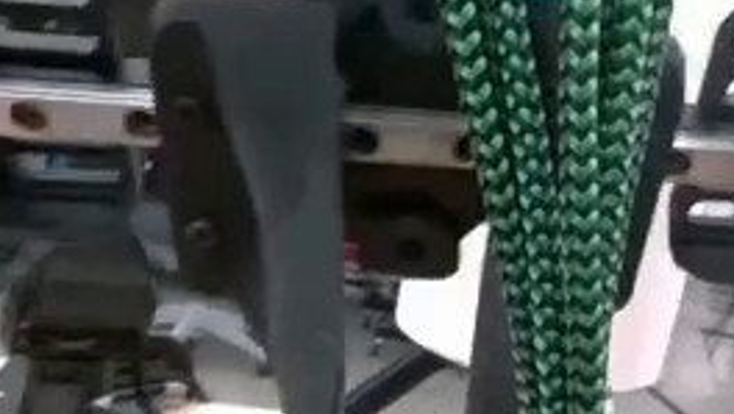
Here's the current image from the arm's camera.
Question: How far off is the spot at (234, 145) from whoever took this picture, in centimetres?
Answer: 15.2

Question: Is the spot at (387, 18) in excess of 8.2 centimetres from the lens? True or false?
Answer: True.

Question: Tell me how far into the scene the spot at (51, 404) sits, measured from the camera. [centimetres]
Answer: 61.6

